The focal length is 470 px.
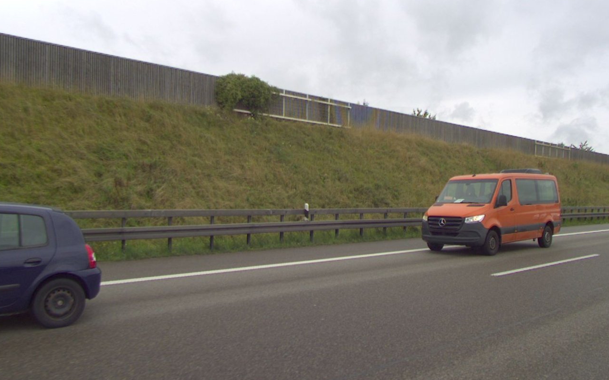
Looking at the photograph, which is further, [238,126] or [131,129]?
[238,126]

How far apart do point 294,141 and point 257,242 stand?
13.7 metres

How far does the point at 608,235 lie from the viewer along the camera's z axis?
2061 cm

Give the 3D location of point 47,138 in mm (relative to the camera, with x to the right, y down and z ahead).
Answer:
(-10073, -1962, 18435)

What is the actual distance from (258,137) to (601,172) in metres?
49.9

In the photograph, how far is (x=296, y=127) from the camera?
29598mm

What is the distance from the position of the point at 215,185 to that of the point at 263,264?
10153 mm

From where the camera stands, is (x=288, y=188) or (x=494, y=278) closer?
(x=494, y=278)

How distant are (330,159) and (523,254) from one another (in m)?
15.9

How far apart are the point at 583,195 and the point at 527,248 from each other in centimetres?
3663

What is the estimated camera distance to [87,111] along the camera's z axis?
21065 mm

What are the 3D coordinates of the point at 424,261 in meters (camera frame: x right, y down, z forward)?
(2.91, 1.67, 11.51)

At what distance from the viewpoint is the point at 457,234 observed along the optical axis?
13.3 metres

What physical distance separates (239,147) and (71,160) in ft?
29.3

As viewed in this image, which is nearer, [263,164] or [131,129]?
[131,129]

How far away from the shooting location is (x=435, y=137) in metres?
42.5

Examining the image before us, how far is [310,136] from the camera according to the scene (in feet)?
97.1

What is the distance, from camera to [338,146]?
97.4 ft

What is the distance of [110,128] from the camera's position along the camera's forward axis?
20829mm

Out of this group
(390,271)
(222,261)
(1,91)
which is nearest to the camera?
(390,271)

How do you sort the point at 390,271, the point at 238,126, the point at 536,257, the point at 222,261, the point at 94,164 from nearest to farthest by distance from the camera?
the point at 390,271 < the point at 222,261 < the point at 536,257 < the point at 94,164 < the point at 238,126

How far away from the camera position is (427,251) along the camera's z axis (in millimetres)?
13704

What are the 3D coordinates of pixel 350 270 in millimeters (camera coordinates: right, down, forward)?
(950, 1617, 9919)
